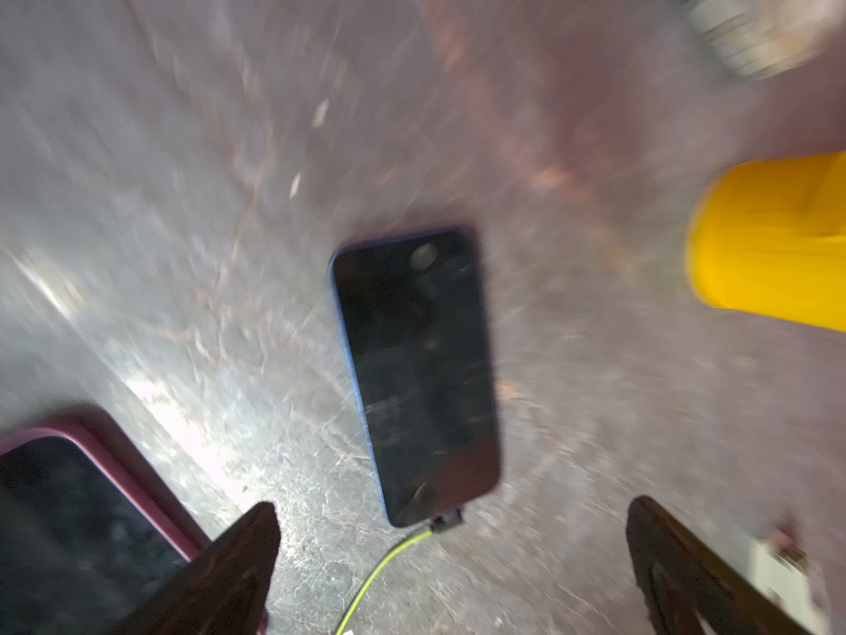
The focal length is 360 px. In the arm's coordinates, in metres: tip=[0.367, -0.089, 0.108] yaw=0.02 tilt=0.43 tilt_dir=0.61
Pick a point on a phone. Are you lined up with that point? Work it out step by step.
Phone: pixel (406, 283)
Where the gripper would land: (390, 382)
Error right in the image: about 0.010 m
Error up in the image: about 0.046 m
Image right, in the arm's axes = (cos(yaw), sin(yaw)) = (cos(0.02), sin(0.02)) = (1.000, 0.020)
Image up, in the arm's axes = (-sin(yaw), cos(yaw)) = (-0.020, 1.000)
Move = error right * image right + error up * image up = 0.010 * (1.000, 0.020) + 0.046 * (-0.020, 1.000) = (0.009, 0.046) m
New position = tip + move = (0.367, -0.089) + (0.009, 0.046) = (0.376, -0.043) m
Length of the move = sqrt(0.009^2 + 0.046^2) = 0.047 m
Lined up (within 0.02 m)? 0.047 >= 0.02, so no
